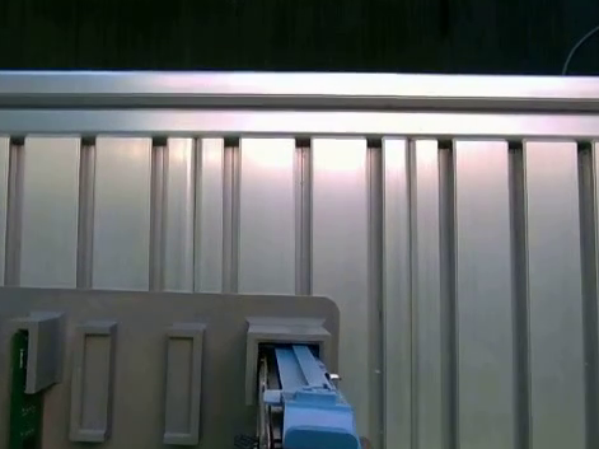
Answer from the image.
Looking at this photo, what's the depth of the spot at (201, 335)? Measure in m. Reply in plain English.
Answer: From where the picture was taken, the spot at (201, 335) is about 0.253m away.
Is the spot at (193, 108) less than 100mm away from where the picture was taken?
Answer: nope
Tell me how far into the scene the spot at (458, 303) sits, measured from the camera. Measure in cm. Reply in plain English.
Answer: The camera is separated from the spot at (458, 303) by 28.0cm.
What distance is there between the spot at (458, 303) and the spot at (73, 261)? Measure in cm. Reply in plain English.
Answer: distance from the spot at (458, 303) to the spot at (73, 261) is roughly 21.2cm
